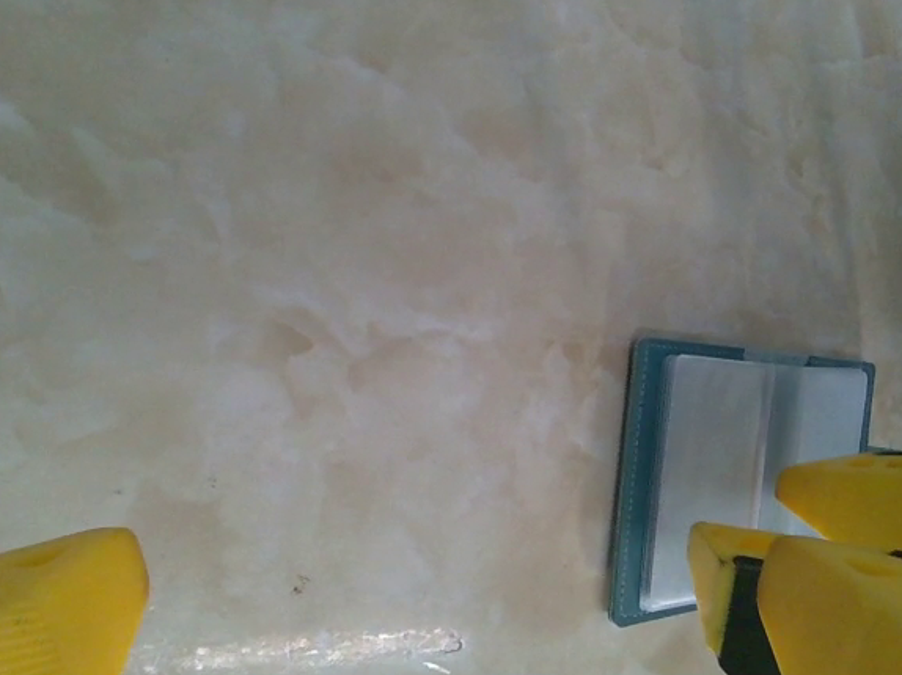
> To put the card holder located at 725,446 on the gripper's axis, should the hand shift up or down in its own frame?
down
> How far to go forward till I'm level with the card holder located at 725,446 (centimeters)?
12.6
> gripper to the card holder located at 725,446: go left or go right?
right
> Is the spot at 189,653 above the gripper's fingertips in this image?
no
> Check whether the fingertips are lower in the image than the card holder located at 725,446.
yes
